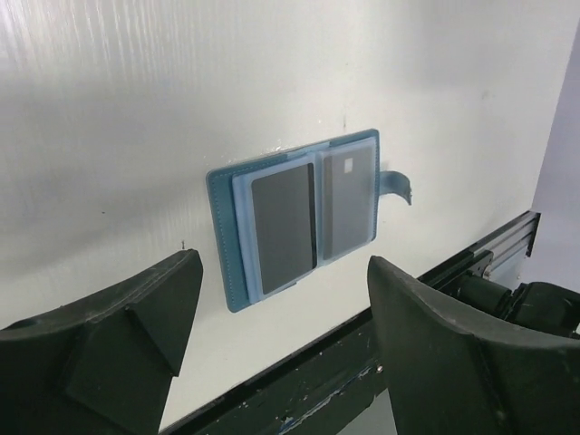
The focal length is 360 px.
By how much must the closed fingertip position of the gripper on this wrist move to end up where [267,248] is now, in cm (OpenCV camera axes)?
(-1.3, 0.3, 9.4)

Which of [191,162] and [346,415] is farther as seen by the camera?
[346,415]

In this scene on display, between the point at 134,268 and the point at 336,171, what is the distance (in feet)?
0.508

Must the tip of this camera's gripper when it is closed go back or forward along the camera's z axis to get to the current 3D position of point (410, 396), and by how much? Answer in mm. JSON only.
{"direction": "back", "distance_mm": 56}

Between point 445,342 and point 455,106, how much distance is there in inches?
14.04

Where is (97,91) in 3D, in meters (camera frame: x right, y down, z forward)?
(-0.090, -0.059, 0.160)

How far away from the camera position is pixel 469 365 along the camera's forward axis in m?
0.062

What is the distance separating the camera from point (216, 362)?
0.835 ft

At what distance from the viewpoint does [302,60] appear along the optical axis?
22.8 centimetres

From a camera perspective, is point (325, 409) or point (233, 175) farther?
point (325, 409)

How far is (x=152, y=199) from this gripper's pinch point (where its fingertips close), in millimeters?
88

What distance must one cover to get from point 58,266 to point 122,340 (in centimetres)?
11.4

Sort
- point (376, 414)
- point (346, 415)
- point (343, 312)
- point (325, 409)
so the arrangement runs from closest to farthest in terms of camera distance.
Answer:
point (343, 312) < point (325, 409) < point (346, 415) < point (376, 414)

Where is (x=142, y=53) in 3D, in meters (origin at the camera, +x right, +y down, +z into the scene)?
(-0.072, -0.080, 0.168)

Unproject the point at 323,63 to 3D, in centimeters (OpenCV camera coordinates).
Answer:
(2.0, -10.7, 24.0)

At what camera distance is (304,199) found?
25.3 cm

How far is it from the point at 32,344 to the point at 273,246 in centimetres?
19.2

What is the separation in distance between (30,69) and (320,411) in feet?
1.201

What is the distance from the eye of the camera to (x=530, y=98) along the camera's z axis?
1.616 ft

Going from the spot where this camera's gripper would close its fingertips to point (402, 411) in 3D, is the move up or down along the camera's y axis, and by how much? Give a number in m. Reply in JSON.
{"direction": "down", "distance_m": 0.038}

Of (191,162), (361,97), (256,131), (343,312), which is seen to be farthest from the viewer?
(343,312)

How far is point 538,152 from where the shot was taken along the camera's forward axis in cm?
58.2

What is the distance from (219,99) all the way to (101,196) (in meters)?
0.082

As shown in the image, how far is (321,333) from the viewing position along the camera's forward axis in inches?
12.89

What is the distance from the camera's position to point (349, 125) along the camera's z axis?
0.898 ft

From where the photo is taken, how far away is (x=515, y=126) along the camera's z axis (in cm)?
48.4
